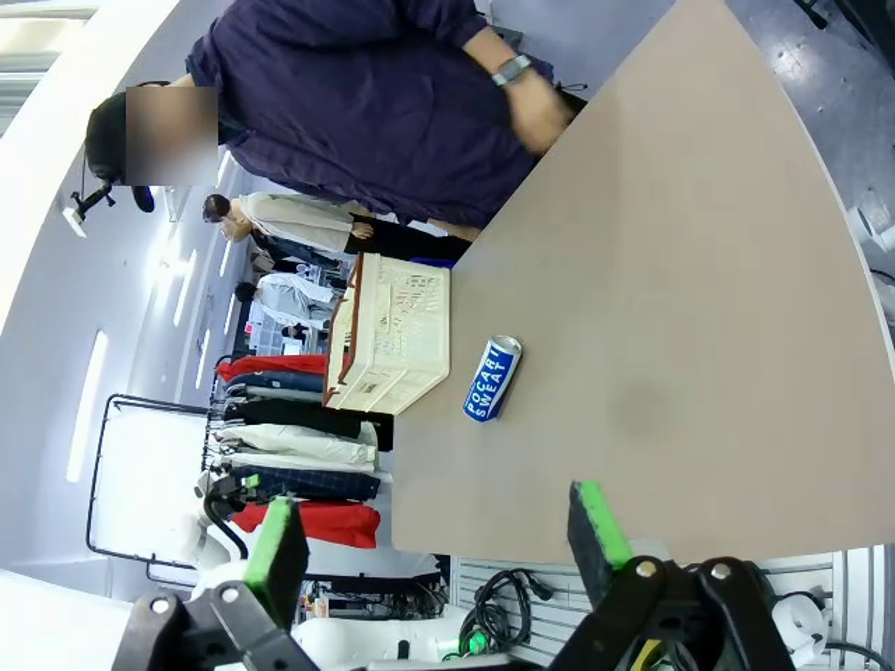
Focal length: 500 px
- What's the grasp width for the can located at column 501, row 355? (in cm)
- Somewhere near 5.2 centimetres.
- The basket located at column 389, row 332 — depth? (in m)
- Roughly 0.998 metres.
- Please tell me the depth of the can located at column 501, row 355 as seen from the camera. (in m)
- The camera is 0.735 metres from the can located at column 501, row 355.
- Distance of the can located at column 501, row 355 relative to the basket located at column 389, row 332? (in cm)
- About 32.9 centimetres apart.
